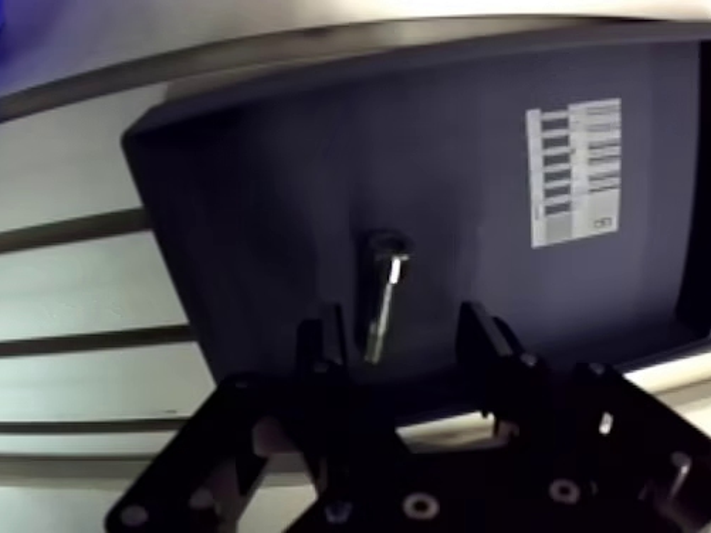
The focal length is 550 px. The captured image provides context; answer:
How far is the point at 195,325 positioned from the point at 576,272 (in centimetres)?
13.8

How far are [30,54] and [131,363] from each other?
128mm

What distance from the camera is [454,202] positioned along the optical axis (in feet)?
0.577

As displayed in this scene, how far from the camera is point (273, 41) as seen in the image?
15.5cm

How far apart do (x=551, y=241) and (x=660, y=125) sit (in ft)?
0.195

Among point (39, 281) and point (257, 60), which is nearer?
point (257, 60)

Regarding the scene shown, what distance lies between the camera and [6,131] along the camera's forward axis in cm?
15.4

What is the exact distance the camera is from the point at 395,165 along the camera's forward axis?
6.61 inches

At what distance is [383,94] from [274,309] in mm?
83

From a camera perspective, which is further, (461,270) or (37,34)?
(461,270)

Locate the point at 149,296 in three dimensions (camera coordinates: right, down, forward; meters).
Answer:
(-0.076, 0.011, 0.192)

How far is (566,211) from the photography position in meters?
0.181

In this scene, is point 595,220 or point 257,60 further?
point 595,220

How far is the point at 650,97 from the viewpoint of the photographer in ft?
0.529

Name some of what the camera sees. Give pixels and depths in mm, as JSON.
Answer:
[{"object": "white printed label", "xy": [575, 170], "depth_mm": 173}, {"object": "dark tray", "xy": [260, 184], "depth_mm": 167}]

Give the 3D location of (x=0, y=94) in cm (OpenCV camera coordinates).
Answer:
(-11.7, -5.9, 14.7)

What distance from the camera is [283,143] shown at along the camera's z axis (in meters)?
0.161

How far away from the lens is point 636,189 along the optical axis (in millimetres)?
178
